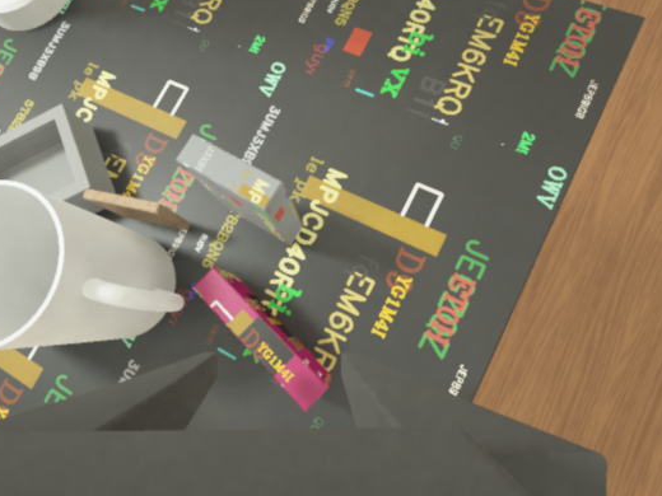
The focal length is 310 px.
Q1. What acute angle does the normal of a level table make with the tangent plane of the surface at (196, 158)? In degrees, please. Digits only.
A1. 90

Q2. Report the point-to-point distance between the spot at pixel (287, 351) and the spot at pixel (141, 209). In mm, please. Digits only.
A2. 129

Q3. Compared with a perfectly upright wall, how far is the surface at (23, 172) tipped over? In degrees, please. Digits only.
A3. 90

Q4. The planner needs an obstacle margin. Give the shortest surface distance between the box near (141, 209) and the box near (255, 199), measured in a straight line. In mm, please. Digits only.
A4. 31

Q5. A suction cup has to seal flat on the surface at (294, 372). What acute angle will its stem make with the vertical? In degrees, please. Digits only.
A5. 0

